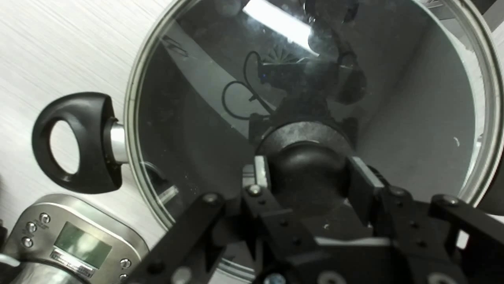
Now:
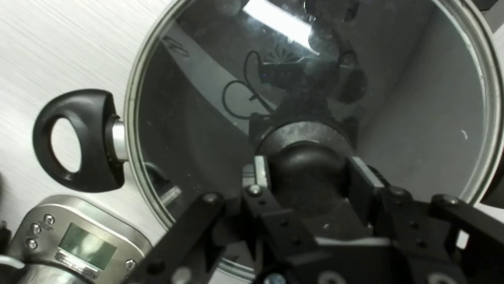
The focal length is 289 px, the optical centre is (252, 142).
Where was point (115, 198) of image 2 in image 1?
[112, 198]
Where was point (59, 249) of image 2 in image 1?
[54, 248]
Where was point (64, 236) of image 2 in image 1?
[60, 235]
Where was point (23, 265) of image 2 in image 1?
[18, 263]
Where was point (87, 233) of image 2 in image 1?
[83, 232]
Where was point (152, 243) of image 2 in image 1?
[148, 243]
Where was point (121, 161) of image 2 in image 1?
[119, 163]
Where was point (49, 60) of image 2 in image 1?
[46, 60]
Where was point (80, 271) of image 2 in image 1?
[75, 270]
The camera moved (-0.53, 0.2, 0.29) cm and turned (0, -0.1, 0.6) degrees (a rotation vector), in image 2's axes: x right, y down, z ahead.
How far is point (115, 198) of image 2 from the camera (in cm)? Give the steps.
Same point in image 1: (112, 198)
Lens distortion: small
Corrected for the turn = (112, 198) rotated by (0, 0.1, -0.6) degrees = (113, 199)
Disparity in x = 113 - 115 = -2 px, too small to triangulate
Depth by eye ≈ 35.0 cm
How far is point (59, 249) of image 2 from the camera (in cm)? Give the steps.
Same point in image 1: (54, 248)
Lens distortion: small
Corrected for the turn = (54, 248) rotated by (0, 0.1, -0.6) degrees = (56, 250)
Disparity in x = 56 - 59 = -3 px, too small to triangulate
Depth by eye ≈ 35.1 cm
